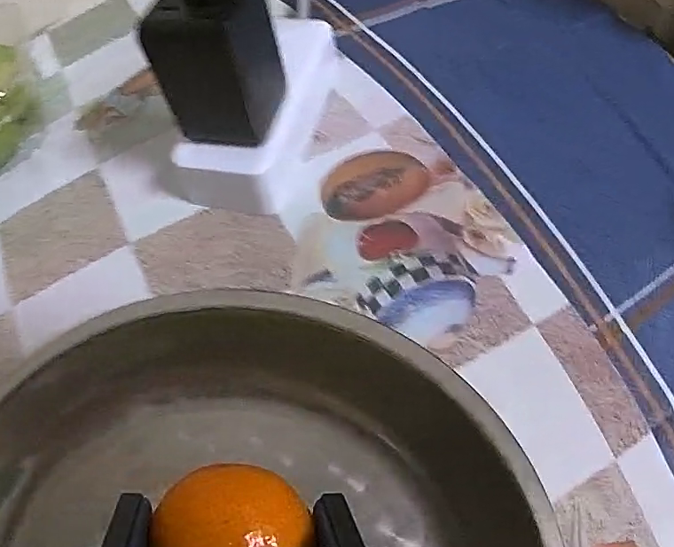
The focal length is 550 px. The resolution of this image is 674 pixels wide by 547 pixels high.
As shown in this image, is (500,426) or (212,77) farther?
(212,77)

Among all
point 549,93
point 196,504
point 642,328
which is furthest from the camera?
point 549,93

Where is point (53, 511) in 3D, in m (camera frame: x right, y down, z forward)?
(-0.108, 0.091, 0.174)

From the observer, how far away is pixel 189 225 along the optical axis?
0.245 m

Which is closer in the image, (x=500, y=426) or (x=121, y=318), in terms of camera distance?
(x=500, y=426)

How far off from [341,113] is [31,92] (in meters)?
0.177

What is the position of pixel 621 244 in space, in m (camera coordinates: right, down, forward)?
(0.132, -0.018, 0.228)

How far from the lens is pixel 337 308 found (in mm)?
181

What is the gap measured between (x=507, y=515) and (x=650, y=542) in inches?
2.80

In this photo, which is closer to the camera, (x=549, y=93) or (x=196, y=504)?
(x=196, y=504)

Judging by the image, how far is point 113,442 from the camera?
7.42 inches

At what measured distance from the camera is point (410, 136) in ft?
0.868

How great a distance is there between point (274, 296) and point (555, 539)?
0.121 m

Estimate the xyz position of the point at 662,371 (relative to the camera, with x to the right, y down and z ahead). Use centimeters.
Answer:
(13.8, 3.3, 19.6)

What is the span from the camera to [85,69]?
1.054 ft

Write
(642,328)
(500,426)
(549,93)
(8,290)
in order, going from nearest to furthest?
1. (500,426)
2. (642,328)
3. (8,290)
4. (549,93)

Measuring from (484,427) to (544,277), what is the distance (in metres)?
0.088

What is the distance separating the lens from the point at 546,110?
273 mm

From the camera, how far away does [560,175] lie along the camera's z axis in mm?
248

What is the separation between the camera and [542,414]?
190mm

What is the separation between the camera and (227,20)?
17.3 cm

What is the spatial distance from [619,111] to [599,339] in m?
0.148

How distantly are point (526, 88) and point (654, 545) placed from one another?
23.2 cm
